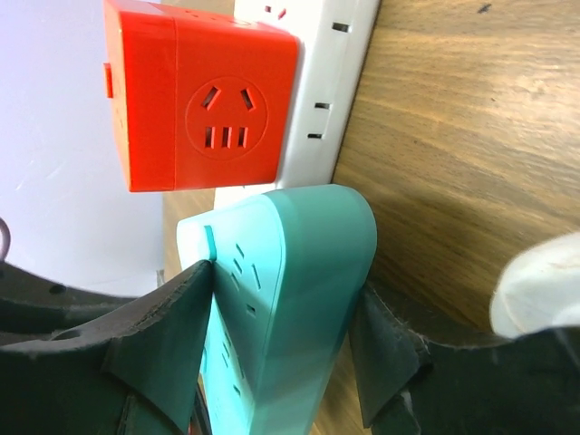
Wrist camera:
Query: If this photo were mirrored by mistake, on which side of the red cube plug @ <200, 82> would the teal socket block @ <291, 251> appear, right or left?
Options: left | right
Result: left
Query: Camera's view: is rightward or leftward the way to push the red cube plug @ <200, 82> so it ends up touching the teal socket block @ <291, 251>?
Options: rightward | leftward
Result: rightward
Query: If the items were listed from top to bottom as they appear in the image, would the teal socket block @ <291, 251> come after the red cube plug @ <200, 82>?
Options: no | yes
Result: yes
